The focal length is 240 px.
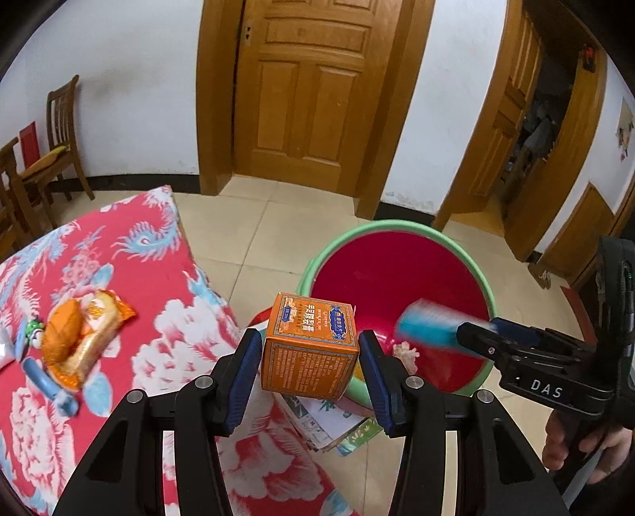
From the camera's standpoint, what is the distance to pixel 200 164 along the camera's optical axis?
1.117 meters

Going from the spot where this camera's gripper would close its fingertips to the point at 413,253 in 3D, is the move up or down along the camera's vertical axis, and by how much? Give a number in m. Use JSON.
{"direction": "up", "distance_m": 0.062}

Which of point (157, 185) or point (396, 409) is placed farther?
point (157, 185)

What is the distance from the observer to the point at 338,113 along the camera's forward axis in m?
1.098

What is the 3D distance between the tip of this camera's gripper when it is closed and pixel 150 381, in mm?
129

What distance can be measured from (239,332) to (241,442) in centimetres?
9.3

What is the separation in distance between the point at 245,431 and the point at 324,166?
1.409m

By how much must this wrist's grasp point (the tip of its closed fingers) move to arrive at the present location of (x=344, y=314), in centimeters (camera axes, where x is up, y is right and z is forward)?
(1.1, 1.8, 0.2)

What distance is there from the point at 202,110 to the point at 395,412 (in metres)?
1.296

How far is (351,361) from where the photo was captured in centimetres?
11.6

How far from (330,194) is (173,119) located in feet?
3.340

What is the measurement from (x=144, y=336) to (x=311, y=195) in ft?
4.379

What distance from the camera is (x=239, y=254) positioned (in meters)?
1.006

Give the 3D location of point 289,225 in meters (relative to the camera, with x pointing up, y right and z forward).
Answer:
(0.226, -0.107, 1.182)

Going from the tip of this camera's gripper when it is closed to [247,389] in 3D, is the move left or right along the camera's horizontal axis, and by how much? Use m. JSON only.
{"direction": "left", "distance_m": 0.026}

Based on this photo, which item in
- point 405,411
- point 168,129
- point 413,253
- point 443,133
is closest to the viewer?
point 405,411

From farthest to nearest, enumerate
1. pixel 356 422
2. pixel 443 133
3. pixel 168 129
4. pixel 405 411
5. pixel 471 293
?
pixel 168 129 > pixel 443 133 > pixel 356 422 > pixel 471 293 > pixel 405 411

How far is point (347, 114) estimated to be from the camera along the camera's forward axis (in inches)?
43.07

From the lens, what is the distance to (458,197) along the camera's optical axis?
44.70 inches

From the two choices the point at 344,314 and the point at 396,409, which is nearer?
the point at 396,409

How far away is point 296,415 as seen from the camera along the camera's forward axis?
14.90 inches

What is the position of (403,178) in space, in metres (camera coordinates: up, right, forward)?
(0.472, 0.459, 1.113)

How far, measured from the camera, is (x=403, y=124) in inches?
35.34

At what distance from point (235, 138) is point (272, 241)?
0.735 meters

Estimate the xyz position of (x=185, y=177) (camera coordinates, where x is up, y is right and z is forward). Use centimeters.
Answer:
(53.7, -72.1, 119.5)

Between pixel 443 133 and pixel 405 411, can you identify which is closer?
pixel 405 411

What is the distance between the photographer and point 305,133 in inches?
47.78
